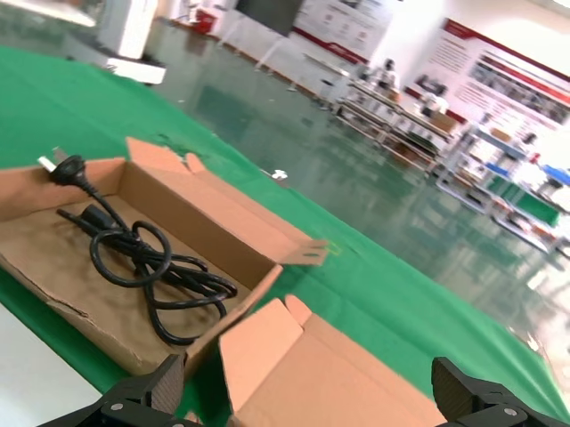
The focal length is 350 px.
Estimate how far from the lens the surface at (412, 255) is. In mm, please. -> 3259 millimeters
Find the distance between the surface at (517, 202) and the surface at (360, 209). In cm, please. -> 364.6 centimeters
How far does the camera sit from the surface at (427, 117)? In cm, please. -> 614.0 centimeters
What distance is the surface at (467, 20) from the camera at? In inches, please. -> 233.3 inches
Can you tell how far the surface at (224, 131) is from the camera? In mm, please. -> 3650 millimeters
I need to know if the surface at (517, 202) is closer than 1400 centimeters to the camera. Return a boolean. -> true
